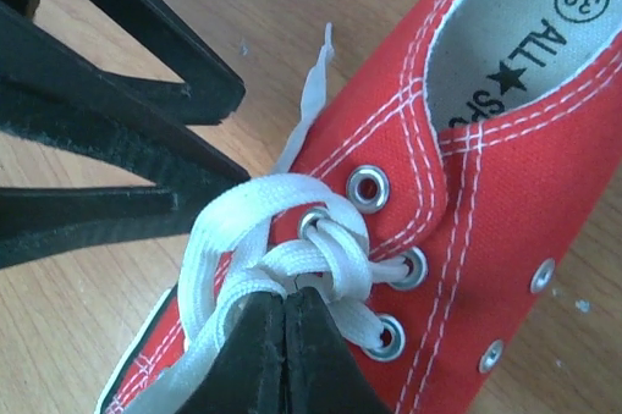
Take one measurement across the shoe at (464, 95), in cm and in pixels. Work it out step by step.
True span ~ 5.4 cm
Opposite edges: (384, 43), (605, 186)
Span in the image = sqrt((605 - 384)**2 + (186 - 43)**2) = 263 px
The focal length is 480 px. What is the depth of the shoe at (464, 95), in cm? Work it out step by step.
Distance = focal length * true span / span in the image = 480 * 5.4 / 263 = 9.9 cm
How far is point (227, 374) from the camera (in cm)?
6.2
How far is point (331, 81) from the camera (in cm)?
17.7
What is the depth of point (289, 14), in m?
0.19
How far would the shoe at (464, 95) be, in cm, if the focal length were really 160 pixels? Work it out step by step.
Distance = focal length * true span / span in the image = 160 * 5.4 / 263 = 3.3 cm
